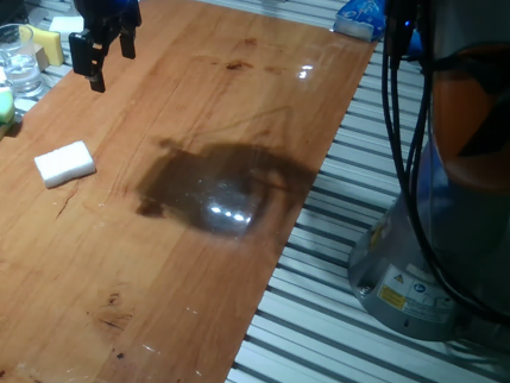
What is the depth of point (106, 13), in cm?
72.2
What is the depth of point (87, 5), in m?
0.715
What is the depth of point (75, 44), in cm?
73.0
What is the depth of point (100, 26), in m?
0.745
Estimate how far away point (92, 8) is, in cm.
71.6
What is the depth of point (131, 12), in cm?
81.6
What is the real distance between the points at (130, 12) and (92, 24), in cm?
10.3
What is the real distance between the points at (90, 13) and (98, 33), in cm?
3.1
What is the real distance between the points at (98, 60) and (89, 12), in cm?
6.8
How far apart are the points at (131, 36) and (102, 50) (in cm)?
8.6
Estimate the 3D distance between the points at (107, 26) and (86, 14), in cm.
3.7
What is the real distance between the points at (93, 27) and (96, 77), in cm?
7.5
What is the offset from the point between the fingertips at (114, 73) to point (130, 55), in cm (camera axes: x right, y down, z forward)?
2.2, -3.2, 1.9
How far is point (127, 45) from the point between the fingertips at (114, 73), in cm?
4.8
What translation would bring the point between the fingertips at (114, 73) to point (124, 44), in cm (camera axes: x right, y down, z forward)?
1.4, -4.6, 0.9
